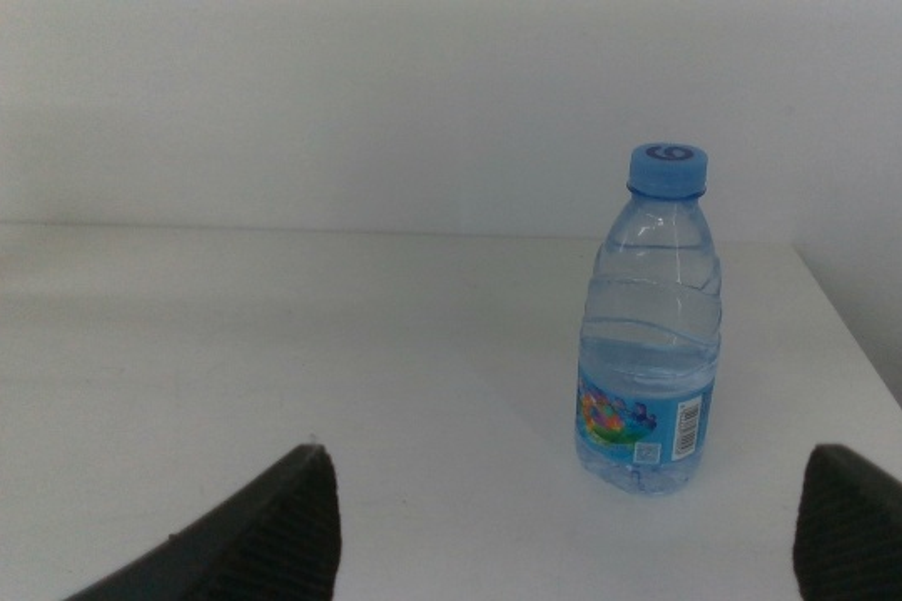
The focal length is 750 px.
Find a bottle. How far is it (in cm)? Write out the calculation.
Pixel: (653, 308)
Edge pixels: (584, 314), (718, 322)
Apparent size = √((718 − 584)² + (322 − 314)²) = 134 px
Physical size ≈ 6.0 cm
Depth = focal length × physical size / apparent size = 750 × 6.0 / 134 = 33.6 cm
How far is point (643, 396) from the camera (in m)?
0.34
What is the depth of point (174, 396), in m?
0.43
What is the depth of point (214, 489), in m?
0.37
